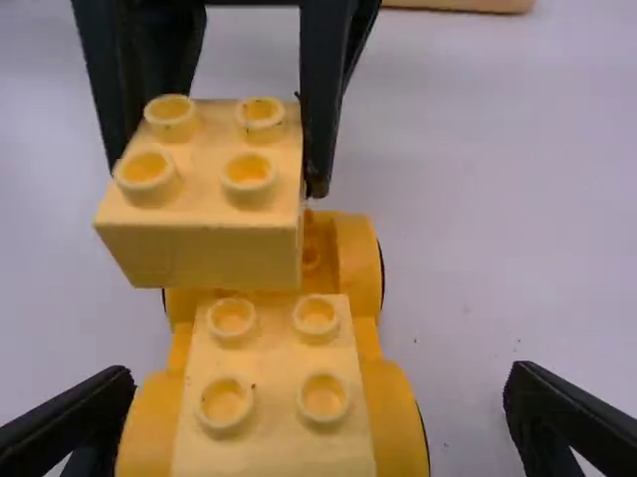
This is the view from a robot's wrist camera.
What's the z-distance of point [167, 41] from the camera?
0.102m
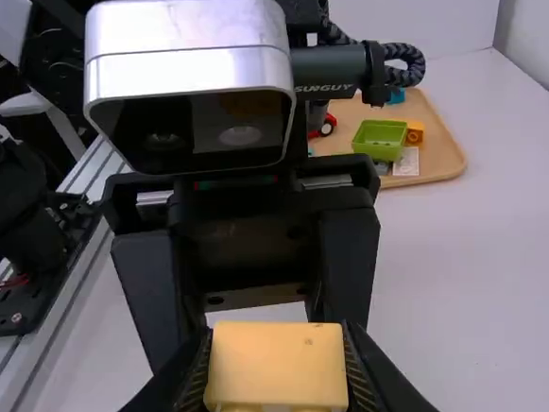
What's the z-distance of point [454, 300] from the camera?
0.344m
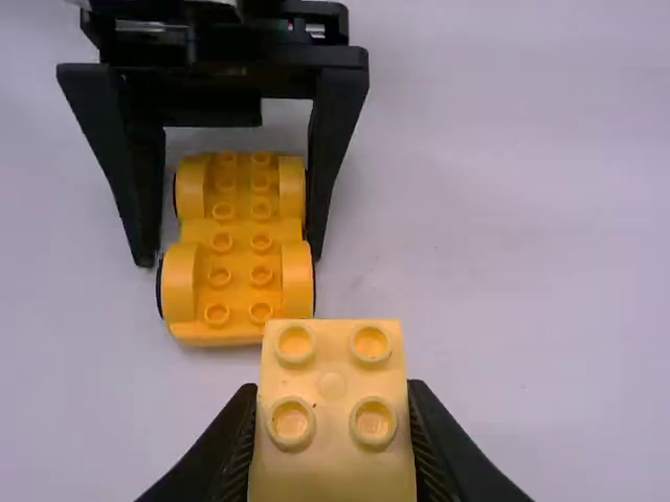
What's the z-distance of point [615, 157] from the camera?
0.265m
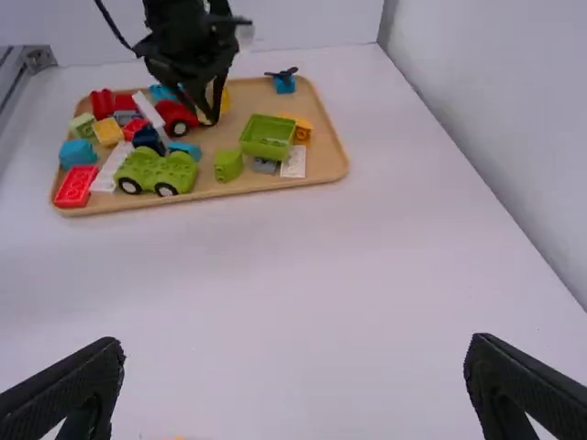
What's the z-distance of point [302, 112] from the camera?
0.576m
